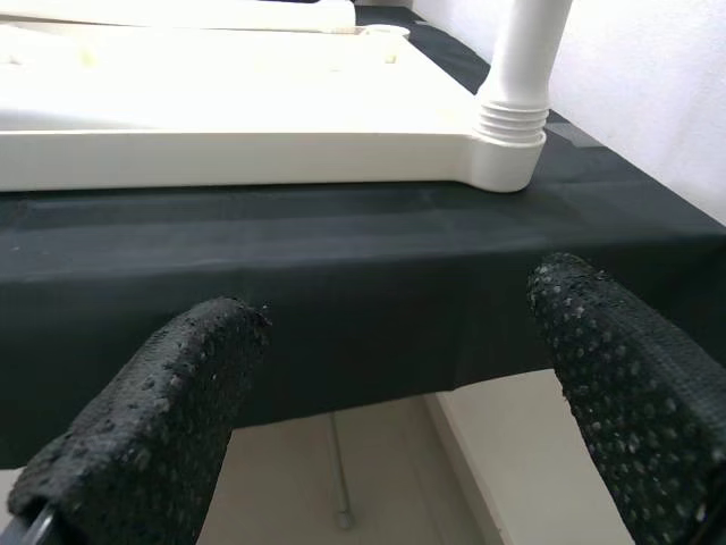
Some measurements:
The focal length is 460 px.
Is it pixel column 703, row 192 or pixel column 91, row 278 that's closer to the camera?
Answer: Pixel column 91, row 278.
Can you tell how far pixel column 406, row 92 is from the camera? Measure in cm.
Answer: 46.2 centimetres.
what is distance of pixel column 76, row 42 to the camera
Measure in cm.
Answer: 46.1 centimetres.
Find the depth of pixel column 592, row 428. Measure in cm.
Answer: 8.0 centimetres.
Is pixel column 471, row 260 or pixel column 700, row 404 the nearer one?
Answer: Pixel column 700, row 404.
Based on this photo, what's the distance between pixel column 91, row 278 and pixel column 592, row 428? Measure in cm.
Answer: 21.5 centimetres.
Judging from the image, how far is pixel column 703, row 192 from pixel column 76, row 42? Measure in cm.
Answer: 59.9 centimetres.
